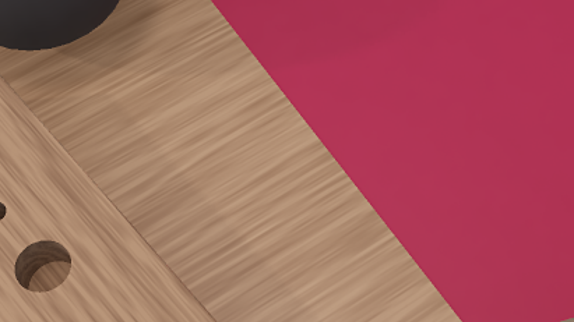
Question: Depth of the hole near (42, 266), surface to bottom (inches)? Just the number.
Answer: 0.6

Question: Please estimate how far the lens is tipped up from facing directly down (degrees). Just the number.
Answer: 29

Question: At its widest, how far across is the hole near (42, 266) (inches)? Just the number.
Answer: 0.6

